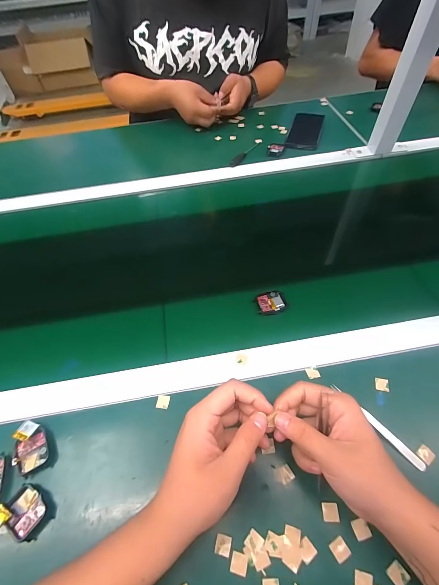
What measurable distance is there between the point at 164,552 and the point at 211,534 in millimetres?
97

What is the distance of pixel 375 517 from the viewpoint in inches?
8.80

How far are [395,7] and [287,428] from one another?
48.43 inches

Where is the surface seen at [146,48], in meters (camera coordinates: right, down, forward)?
(-0.187, -0.629, 0.728)

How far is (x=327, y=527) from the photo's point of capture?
285mm

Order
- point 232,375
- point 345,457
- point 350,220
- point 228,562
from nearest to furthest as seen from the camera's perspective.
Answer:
point 345,457
point 228,562
point 232,375
point 350,220

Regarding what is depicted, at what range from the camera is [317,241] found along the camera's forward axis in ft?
3.377

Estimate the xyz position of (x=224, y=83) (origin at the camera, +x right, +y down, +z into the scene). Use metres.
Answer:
(0.014, -0.558, 0.754)

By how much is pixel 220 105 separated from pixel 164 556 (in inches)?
33.43

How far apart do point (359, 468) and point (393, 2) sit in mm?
1245

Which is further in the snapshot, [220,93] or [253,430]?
[220,93]

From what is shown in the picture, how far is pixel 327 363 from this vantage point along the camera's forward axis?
1.225 ft

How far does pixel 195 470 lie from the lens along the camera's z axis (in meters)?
0.223

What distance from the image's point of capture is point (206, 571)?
271mm

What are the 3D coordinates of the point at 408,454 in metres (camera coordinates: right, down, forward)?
(0.210, 0.179, 0.313)

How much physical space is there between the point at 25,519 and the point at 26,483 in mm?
34

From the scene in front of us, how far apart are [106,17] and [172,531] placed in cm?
102.8

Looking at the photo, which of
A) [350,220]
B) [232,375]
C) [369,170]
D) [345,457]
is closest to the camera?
[345,457]

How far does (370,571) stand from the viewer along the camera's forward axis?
265 millimetres

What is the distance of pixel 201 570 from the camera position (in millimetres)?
272

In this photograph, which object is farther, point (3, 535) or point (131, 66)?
point (131, 66)

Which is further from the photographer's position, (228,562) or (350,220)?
(350,220)

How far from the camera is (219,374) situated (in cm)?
37.5
